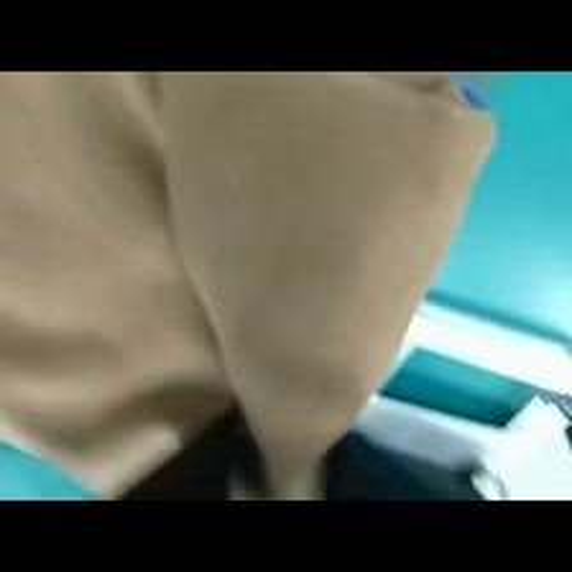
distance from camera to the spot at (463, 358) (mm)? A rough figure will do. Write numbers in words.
Four hundred fifty millimetres.

